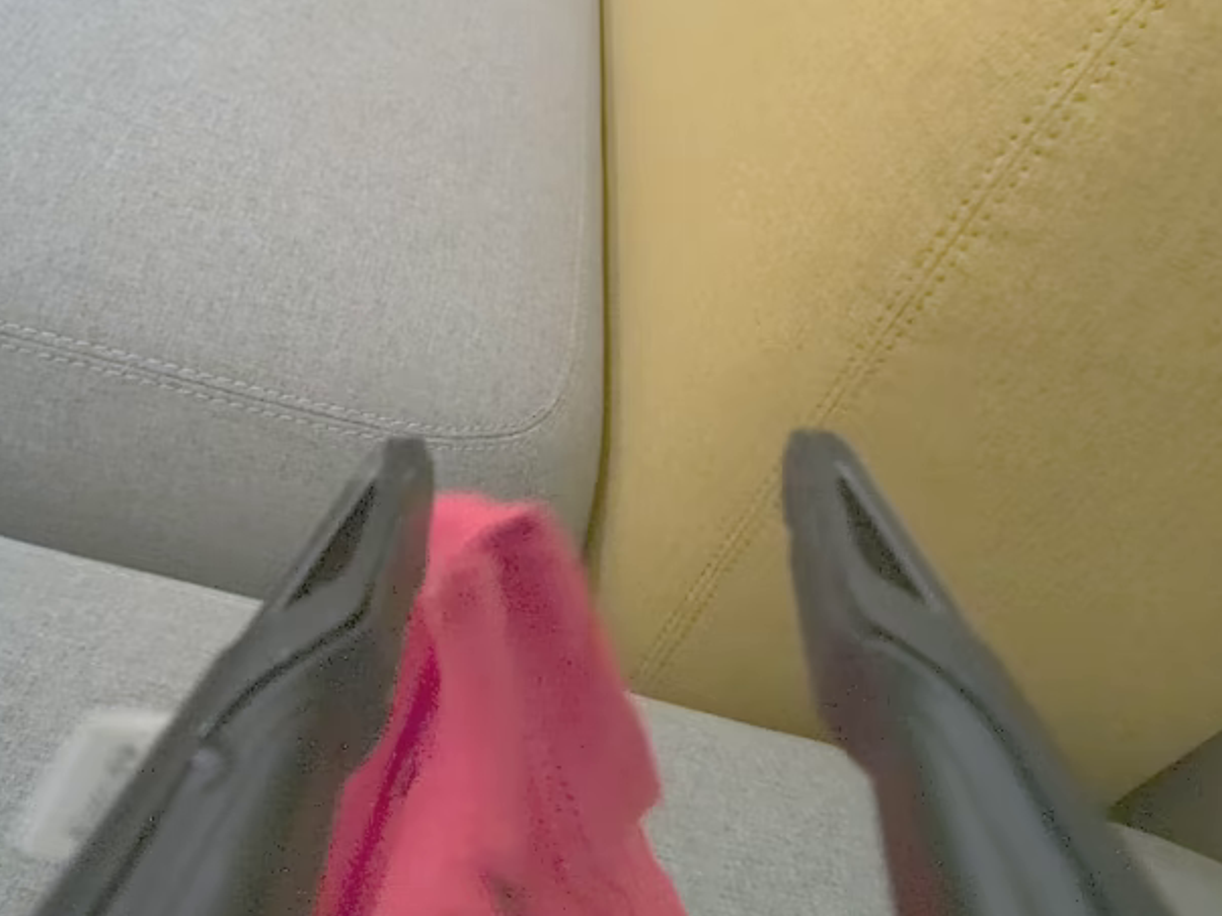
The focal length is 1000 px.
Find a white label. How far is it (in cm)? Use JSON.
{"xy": [69, 797], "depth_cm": 23.2}
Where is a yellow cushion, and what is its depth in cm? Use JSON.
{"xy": [1204, 104], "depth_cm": 27.3}
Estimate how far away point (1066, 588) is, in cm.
38.9
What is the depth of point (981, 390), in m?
0.332
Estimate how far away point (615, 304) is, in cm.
58.9
